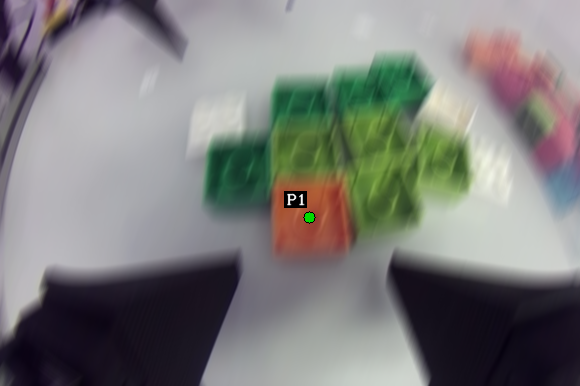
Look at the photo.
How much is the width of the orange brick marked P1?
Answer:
3.2 cm.
